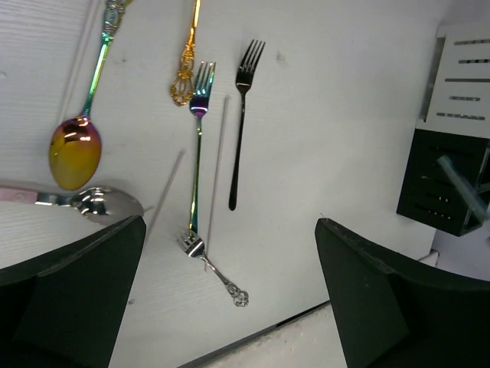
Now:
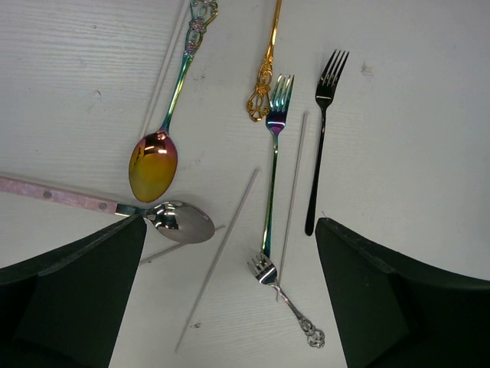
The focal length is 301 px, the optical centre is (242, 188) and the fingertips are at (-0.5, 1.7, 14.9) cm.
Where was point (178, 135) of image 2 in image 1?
[100, 120]
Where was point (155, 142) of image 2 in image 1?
[76, 128]
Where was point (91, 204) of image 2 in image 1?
[7, 195]
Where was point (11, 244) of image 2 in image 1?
out of view
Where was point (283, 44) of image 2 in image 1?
[204, 31]
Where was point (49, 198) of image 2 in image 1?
out of view
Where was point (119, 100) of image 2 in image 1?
[30, 82]
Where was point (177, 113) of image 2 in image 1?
[98, 97]
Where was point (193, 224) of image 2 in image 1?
[122, 208]
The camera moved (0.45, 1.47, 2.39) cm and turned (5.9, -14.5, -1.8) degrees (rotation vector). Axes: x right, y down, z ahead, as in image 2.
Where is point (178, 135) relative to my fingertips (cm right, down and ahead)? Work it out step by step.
Match in image 1: (100, 120)
Lens distortion: small
With the camera's turn undone = (100, 120) rotated by (-5.9, 14.5, 1.8) degrees = (188, 153)
Shift in y = 153 − 135 = 18 px
Pixels from centre = 153 − 188 = -35 px
Depth = (focal length × move down − pixels from centre × move ahead) ÷ shift = (301 × 1.47 − (-35) × 2.39) ÷ 18 = (442.47 − (-83.65)) ÷ 18 = 526.12 ÷ 18 = 29.2 cm
Right of the camera = (x − centre x) × depth ÷ focal length = (178 − 242) × 29.2 ÷ 301 = -6.2 cm
Down from the camera = (y − centre y) × depth ÷ focal length = (135 − 188) × 29.2 ÷ 301 = -5.1 cm
From the fingertips = (right, down, depth) − fingertips = (-6.2, -5.1, 29.2) − (-0.5, 1.7, 14.9) = (-5.7, -6.8, 14.3) cm
If I closed now, would that point be between the fingertips? no
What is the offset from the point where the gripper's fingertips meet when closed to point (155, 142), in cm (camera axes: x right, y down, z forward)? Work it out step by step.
Match in image 1: (76, 128)
Lens distortion: small
With the camera's turn undone = (76, 128) rotated by (-5.9, 14.5, 1.8) degrees = (168, 160)
Shift in y = 160 − 142 = 18 px
Pixels from centre = 160 − 188 = -28 px
Depth = (focal length × move down − pixels from centre × move ahead) ÷ shift = (301 × 1.47 − (-28) × 2.39) ÷ 18 = (442.47 − (-66.92)) ÷ 18 = 509.39 ÷ 18 = 28.3 cm
Right of the camera = (x − centre x) × depth ÷ focal length = (155 − 242) × 28.3 ÷ 301 = -8.2 cm
Down from the camera = (y − centre y) × depth ÷ focal length = (142 − 188) × 28.3 ÷ 301 = -4.3 cm
From the fingertips = (right, down, depth) − fingertips = (-8.2, -4.3, 28.3) − (-0.5, 1.7, 14.9) = (-7.7, -6.0, 13.4) cm
If I closed now, would that point be between the fingertips? no
